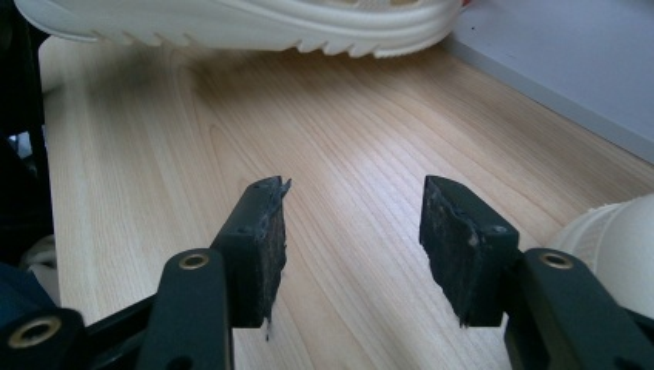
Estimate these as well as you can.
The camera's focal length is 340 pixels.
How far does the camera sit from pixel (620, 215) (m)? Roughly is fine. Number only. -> 0.11
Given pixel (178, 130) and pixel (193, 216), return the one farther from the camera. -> pixel (178, 130)
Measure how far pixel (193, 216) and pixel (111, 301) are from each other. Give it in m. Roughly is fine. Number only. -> 0.06
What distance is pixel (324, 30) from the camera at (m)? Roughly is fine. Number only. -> 0.20
